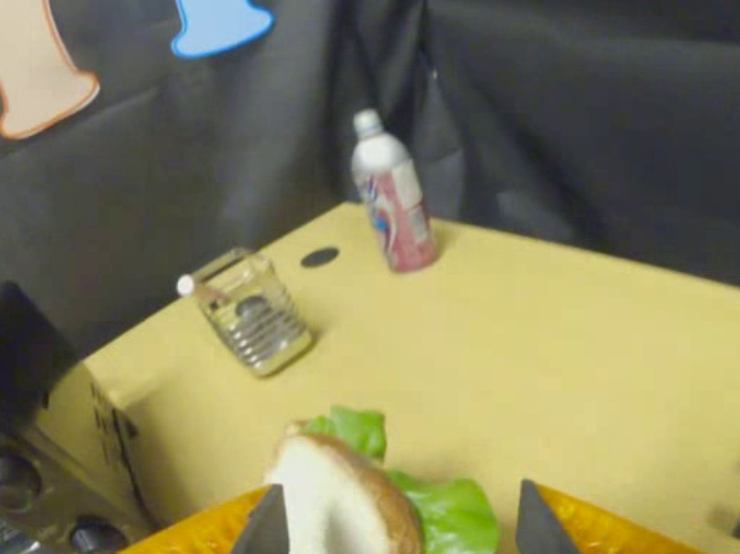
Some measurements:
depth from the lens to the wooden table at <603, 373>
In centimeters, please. 30.6cm
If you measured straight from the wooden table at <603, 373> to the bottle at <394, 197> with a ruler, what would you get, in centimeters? 28.0cm
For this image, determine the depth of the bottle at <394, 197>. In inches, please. 18.7in
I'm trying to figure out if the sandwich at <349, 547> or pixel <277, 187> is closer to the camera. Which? The sandwich at <349, 547>
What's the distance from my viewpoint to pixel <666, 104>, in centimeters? 56.0cm
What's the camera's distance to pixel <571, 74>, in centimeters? 67.4cm
